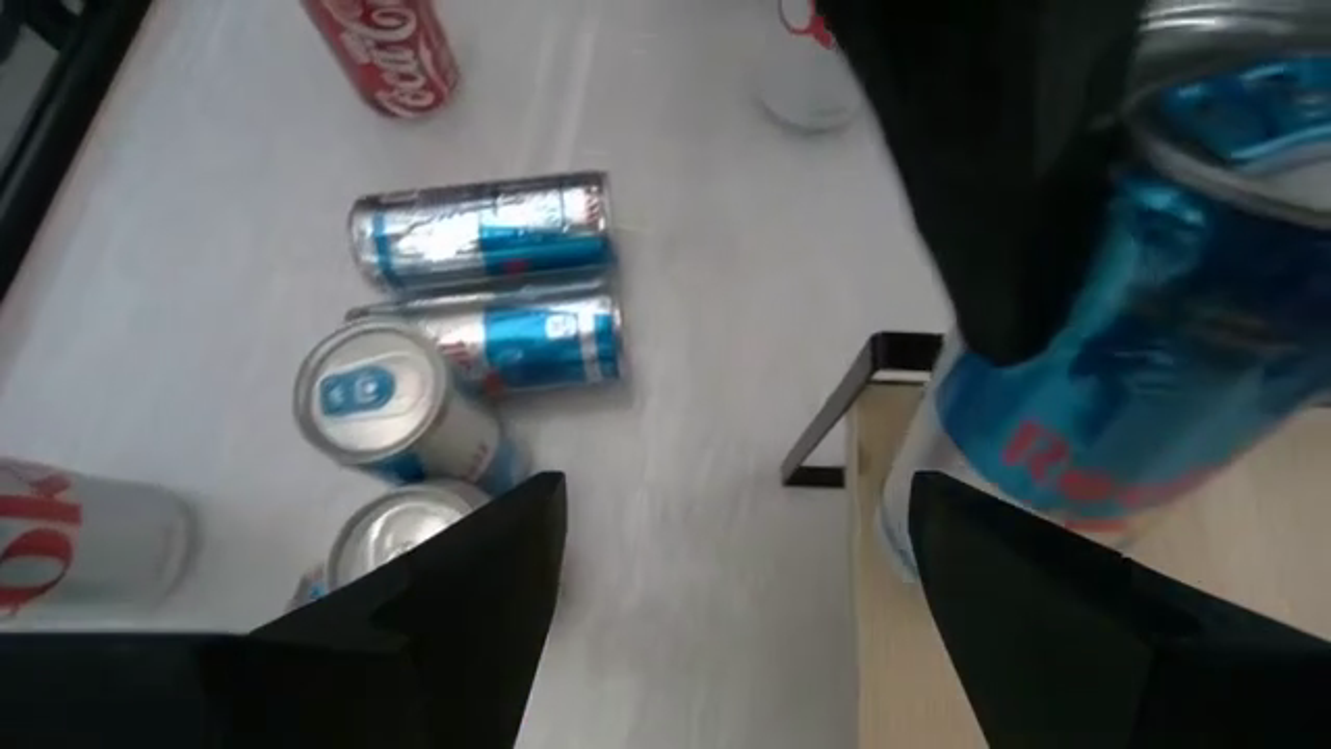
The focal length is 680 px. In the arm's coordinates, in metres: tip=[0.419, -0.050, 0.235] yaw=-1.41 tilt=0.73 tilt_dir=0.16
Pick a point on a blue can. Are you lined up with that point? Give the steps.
Blue can: at (1186, 360)
Spot straight below the gripper: (691, 600)
Offset right in the image ≈ 0.059 m
Offset up in the image ≈ 0.013 m
Image right, in the arm's axes = (cos(yaw), sin(yaw)) = (cos(-1.41), sin(-1.41)) = (0.160, -0.987)
Image up, in the arm's axes = (-sin(yaw), cos(yaw)) = (0.987, 0.160)
Move = offset right × image right + offset up × image up = 0.059 × (0.160, -0.987) + 0.013 × (0.987, 0.160) = (0.022, -0.056) m
Goal = tip + move = (0.419, -0.050) + (0.022, -0.056) = (0.441, -0.106) m
Length of the move = √(0.022² + (-0.056)²) = 0.060 m
Lined up (within 0.02 m)? 0.060 ≥ 0.02, so no
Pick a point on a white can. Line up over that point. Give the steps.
White can: at (94, 531)
Spot straight below the gripper: (691, 600)
Offset right in the image ≈ -0.255 m
Offset up in the image ≈ 0.021 m
Image right, in the arm's axes = (cos(yaw), sin(yaw)) = (cos(-1.41), sin(-1.41)) = (0.160, -0.987)
Image up, in the arm's axes = (-sin(yaw), cos(yaw)) = (0.987, 0.160)
Move = offset right × image right + offset up × image up = -0.255 × (0.160, -0.987) + 0.021 × (0.987, 0.160) = (-0.020, 0.255) m
Goal = tip + move = (0.419, -0.050) + (-0.020, 0.255) = (0.399, 0.205) m
Length of the move = √((-0.020)² + 0.255²) = 0.256 m
Lined up before moving (within 0.02 m)? 0.256 ≥ 0.02, so no
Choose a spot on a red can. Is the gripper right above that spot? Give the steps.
Red can: at (385, 38)
Spot straight below the gripper: (691, 600)
Offset right in the image ≈ -0.167 m
Offset up in the image ≈ 0.283 m
Image right, in the arm's axes = (cos(yaw), sin(yaw)) = (cos(-1.41), sin(-1.41)) = (0.160, -0.987)
Image up, in the arm's axes = (-sin(yaw), cos(yaw)) = (0.987, 0.160)
Move = offset right × image right + offset up × image up = -0.167 × (0.160, -0.987) + 0.283 × (0.987, 0.160) = (0.253, 0.210) m
Goal = tip + move = (0.419, -0.050) + (0.253, 0.210) = (0.672, 0.160) m
Length of the move = √(0.253² + 0.210²) = 0.329 m
Lined up (within 0.02 m)? 0.329 ≥ 0.02, so no
